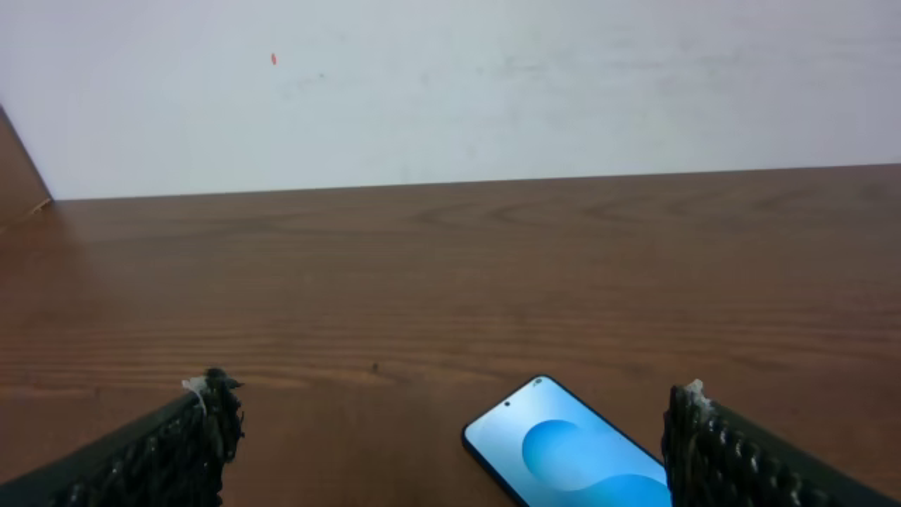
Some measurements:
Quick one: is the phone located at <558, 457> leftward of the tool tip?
Nope.
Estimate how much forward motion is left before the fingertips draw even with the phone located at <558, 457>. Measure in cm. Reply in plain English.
Along the tool axis, the phone located at <558, 457> sits beyond the tool tip by 10.8 cm.
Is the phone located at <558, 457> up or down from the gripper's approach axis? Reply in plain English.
In the end effector's frame, pointing straight at the phone located at <558, 457> requires the gripper to move down.
